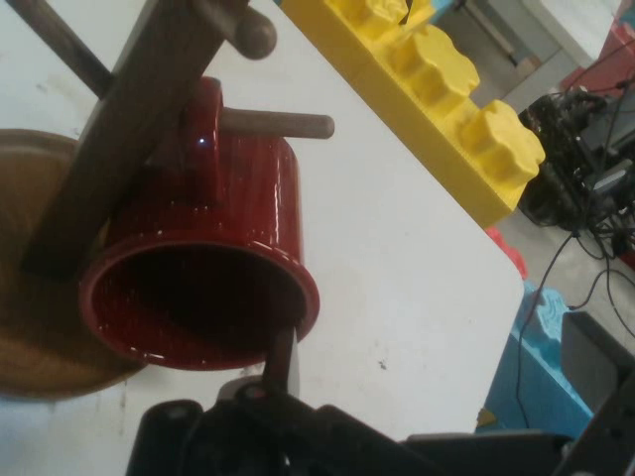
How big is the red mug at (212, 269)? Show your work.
Physical span: about 11.9 cm
Endpoints: (151, 362), (291, 150)
Span in pixels = sqrt((291 - 151)^2 + (362 - 150)^2) = 254 px
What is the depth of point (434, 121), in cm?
84.8
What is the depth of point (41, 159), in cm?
32.6
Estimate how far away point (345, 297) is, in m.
0.434
